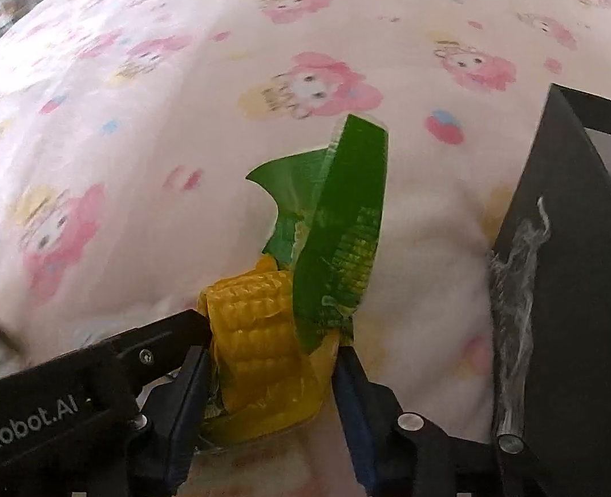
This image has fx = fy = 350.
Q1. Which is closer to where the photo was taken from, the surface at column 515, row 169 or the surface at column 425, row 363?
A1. surface at column 425, row 363

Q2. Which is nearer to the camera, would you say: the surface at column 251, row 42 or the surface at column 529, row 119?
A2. surface at column 529, row 119

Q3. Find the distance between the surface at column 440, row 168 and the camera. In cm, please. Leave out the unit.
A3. 21.1

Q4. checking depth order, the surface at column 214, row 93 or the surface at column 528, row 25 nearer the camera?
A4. surface at column 214, row 93

